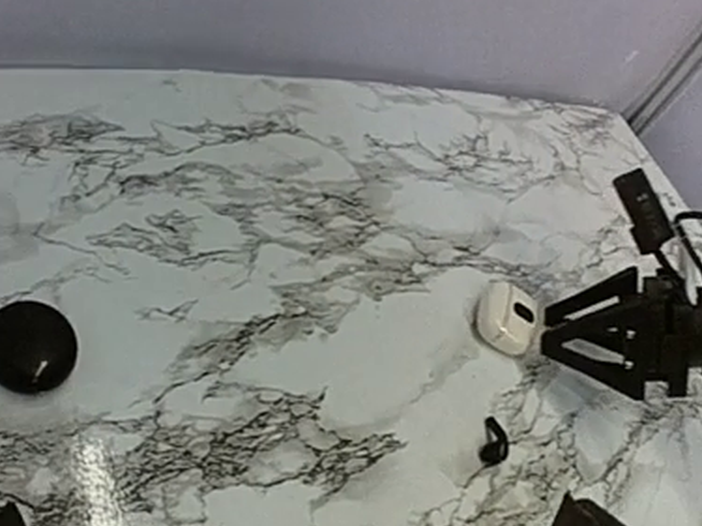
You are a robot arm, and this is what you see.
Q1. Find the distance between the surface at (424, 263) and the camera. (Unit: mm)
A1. Estimated at 458 millimeters.

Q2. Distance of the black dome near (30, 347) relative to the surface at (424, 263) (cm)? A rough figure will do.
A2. I'd say 28 centimeters.

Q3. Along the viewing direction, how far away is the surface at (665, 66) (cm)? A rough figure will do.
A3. Somewhere near 77 centimeters.

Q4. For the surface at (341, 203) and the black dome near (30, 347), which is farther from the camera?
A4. That's the surface at (341, 203).

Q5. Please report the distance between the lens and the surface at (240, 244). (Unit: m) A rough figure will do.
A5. About 0.40 meters from the camera.

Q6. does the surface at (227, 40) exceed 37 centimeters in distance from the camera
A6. Yes

